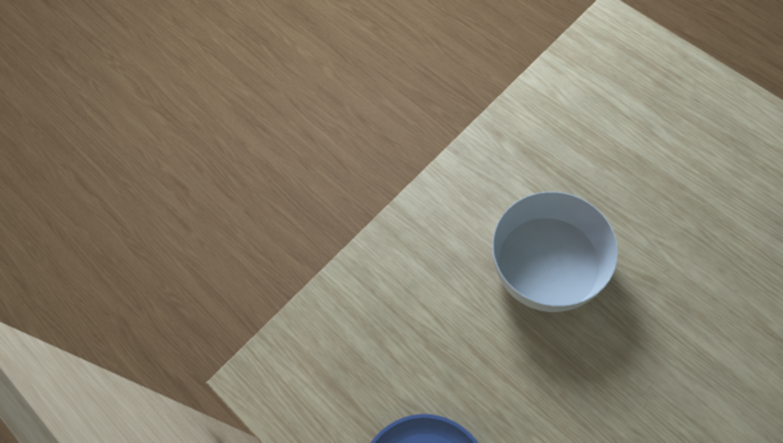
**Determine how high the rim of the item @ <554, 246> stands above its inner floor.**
6.5 cm

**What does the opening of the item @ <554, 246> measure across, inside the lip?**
16.8 cm

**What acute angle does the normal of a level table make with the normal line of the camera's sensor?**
24°

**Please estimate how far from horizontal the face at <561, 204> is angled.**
81°

